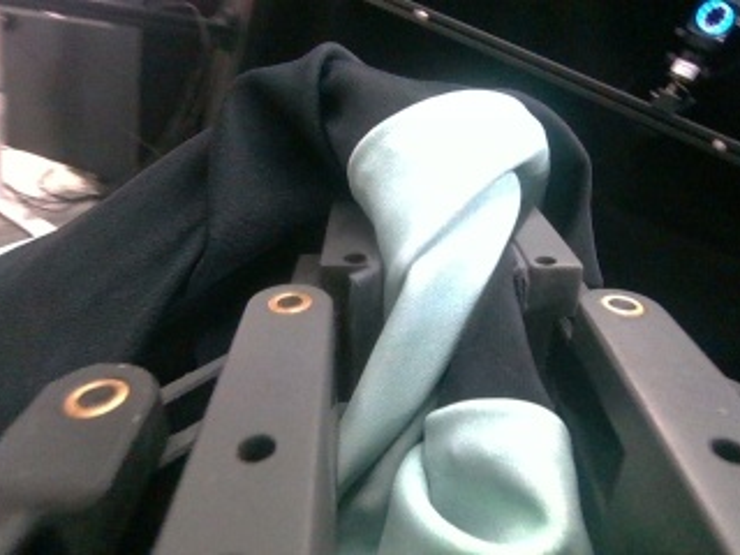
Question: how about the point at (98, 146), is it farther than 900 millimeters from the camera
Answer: yep

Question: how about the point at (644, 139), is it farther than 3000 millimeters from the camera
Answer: nope

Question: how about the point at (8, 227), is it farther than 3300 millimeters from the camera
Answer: nope

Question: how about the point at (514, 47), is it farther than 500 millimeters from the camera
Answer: yep

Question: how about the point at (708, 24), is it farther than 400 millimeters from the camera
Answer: yep

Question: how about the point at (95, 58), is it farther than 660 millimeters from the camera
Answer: yep

